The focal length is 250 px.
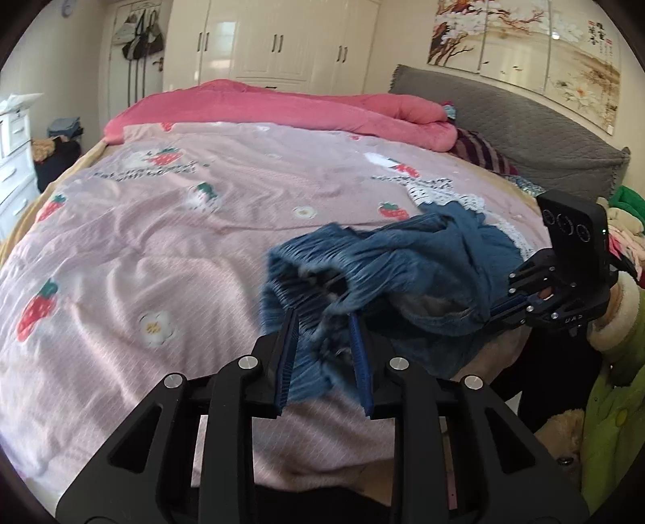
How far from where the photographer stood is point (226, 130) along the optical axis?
0.598 m

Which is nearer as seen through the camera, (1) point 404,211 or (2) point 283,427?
(2) point 283,427

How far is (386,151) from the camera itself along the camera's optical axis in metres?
0.684

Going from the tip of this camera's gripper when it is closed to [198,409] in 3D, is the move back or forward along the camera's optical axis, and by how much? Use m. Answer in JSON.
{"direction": "back", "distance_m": 0.066}

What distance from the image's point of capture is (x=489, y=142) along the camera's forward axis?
1279 mm

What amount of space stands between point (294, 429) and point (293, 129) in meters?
0.753

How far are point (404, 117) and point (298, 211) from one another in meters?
1.160

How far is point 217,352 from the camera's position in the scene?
0.158 m

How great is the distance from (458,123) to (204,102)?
67.24 inches

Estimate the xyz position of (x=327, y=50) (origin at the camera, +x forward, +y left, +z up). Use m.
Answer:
(2.126, -0.061, 2.384)

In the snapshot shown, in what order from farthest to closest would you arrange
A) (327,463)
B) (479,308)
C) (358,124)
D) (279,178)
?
(358,124)
(279,178)
(479,308)
(327,463)

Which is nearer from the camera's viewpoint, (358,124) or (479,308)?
(479,308)

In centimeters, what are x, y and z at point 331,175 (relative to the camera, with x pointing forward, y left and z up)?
(46.1, -1.7, 15.8)

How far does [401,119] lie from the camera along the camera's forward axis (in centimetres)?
115.3

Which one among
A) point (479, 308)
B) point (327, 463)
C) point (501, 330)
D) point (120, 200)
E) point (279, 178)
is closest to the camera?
point (327, 463)

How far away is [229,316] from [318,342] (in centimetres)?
8.0

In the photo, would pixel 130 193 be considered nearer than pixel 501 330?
No

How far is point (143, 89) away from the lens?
189.3 cm

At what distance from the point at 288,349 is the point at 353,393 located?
0.068 metres

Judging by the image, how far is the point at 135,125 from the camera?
0.536 m

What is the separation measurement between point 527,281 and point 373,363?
0.232 meters

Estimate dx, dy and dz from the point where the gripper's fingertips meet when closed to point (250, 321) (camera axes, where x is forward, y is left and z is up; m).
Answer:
(0.049, 0.054, -0.013)

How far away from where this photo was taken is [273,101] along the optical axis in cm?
70.8

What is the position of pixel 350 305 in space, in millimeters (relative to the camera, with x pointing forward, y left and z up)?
(133, -16, -26)

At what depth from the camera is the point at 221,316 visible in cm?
17.9

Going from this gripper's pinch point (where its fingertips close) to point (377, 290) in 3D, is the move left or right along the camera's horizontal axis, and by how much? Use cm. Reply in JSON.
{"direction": "right", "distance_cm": 3.1}

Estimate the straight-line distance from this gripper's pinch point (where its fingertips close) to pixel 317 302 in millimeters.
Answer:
28
